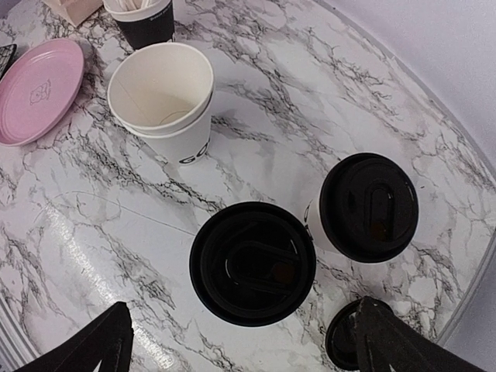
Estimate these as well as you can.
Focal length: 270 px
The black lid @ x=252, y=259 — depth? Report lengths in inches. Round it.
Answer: 7
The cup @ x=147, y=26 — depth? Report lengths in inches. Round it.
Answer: 11
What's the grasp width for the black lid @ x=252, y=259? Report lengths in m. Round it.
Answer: 0.09
